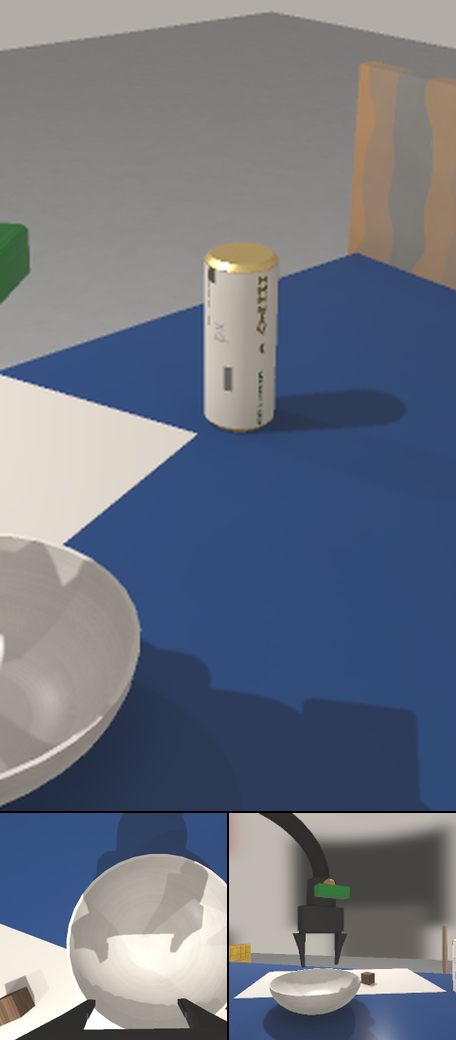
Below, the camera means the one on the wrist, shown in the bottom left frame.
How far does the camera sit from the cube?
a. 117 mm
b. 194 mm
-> b.
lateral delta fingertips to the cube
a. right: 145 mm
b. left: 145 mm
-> b.
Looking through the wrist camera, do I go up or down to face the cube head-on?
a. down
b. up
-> a.
